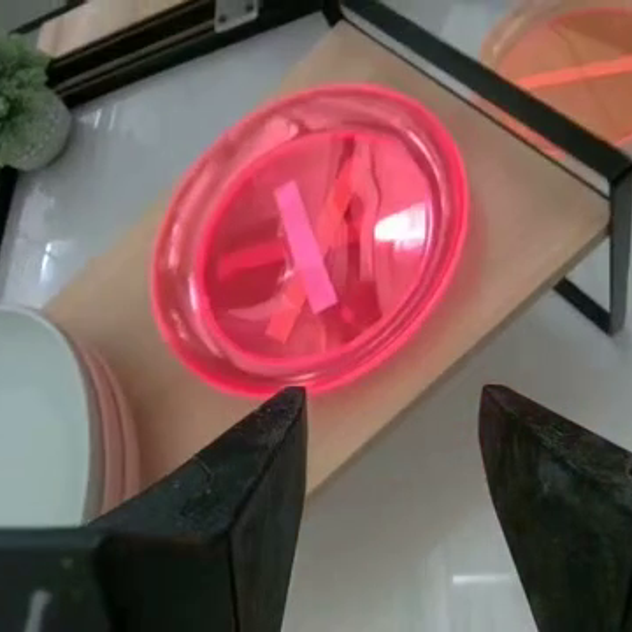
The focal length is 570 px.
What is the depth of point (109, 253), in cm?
32.7
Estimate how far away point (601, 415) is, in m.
0.33
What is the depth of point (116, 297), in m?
0.31
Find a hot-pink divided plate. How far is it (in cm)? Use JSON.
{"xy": [313, 237], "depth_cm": 27.0}
